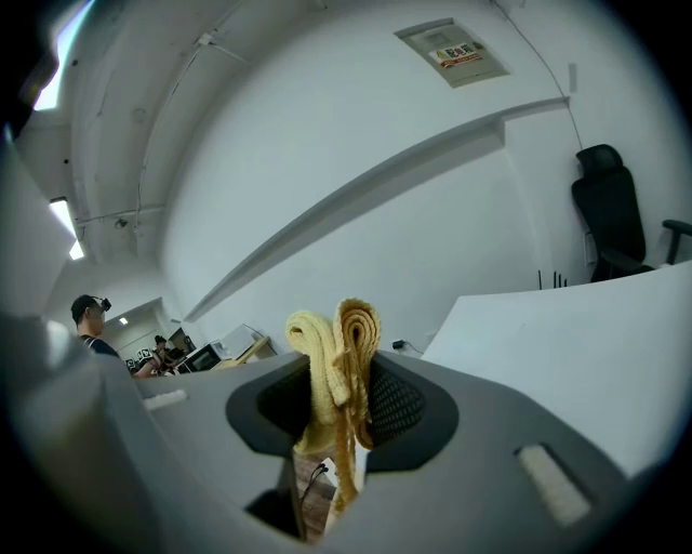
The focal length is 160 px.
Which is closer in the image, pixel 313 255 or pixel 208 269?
pixel 313 255

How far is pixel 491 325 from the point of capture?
18.2 centimetres

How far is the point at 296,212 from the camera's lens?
0.933 metres

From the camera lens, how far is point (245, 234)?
44.52 inches

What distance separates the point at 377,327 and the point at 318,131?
1.056m

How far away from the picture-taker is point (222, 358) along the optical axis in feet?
4.821

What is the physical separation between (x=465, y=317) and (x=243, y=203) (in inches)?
54.90

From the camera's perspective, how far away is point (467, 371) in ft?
0.482

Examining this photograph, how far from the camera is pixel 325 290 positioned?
1.210m

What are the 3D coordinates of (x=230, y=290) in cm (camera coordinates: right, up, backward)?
(-130.2, -19.5, -163.3)

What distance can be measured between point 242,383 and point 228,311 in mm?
2289

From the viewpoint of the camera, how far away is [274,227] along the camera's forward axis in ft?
3.354

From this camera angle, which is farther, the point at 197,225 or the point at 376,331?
the point at 197,225

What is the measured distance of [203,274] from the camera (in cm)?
154.6

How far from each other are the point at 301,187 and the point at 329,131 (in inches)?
13.91

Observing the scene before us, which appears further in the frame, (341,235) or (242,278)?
(242,278)

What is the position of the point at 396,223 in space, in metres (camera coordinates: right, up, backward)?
(0.294, 0.291, -0.909)

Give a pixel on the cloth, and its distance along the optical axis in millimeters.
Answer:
[336,363], 88 millimeters
